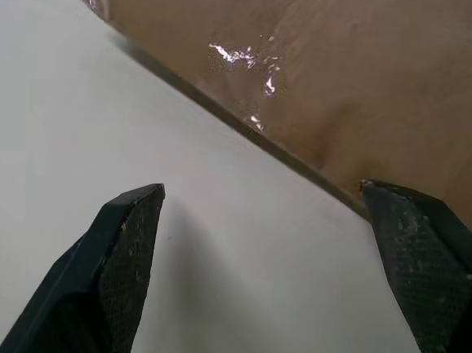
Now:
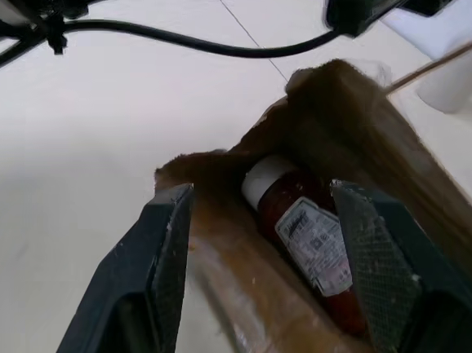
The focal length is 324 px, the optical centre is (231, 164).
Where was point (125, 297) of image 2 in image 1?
on the gripper
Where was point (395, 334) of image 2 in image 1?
on the gripper
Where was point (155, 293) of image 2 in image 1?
on the gripper
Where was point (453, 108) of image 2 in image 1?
out of view
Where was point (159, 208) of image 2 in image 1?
on the gripper
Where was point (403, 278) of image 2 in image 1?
on the gripper
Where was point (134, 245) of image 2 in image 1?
on the gripper
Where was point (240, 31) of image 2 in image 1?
out of view
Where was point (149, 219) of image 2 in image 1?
on the gripper
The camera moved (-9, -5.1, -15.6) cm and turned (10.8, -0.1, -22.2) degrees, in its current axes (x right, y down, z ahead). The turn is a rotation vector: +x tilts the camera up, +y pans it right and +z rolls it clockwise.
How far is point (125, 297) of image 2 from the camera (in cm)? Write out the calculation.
Match in image 1: it moves with the camera, so can't triangulate
Depth: about 5.7 cm
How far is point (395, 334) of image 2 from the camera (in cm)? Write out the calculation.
Match in image 1: it moves with the camera, so can't triangulate
Depth: about 6.4 cm
